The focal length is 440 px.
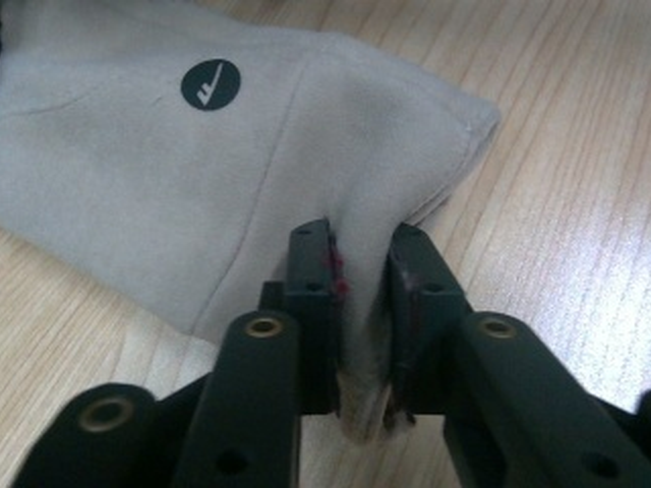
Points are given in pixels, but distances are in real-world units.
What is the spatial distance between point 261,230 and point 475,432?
74 mm

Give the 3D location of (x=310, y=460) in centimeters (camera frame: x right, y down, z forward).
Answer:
(-0.4, 5.1, 10.4)

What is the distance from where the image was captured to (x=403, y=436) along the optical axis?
10.2cm

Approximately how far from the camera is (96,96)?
0.472 feet

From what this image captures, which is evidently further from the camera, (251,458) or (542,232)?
(542,232)

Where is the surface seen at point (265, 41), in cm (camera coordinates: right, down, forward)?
(-2.1, -6.9, 14.9)

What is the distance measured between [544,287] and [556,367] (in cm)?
5.1

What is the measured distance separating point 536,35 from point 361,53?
53mm

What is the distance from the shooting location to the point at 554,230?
0.113 metres

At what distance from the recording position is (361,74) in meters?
0.124

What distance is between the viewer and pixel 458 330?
0.240 feet

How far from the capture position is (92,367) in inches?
4.80

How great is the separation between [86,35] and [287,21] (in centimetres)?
7.4

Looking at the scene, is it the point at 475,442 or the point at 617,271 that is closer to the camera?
the point at 475,442

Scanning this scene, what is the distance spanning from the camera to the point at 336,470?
0.102 m

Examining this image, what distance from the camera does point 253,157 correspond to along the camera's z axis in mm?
124

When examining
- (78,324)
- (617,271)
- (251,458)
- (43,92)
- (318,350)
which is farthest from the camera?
(43,92)

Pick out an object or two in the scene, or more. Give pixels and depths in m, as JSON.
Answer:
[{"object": "grey glove", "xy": [188, 173], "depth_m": 0.130}, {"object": "small dark round badge", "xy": [212, 84], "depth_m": 0.137}]
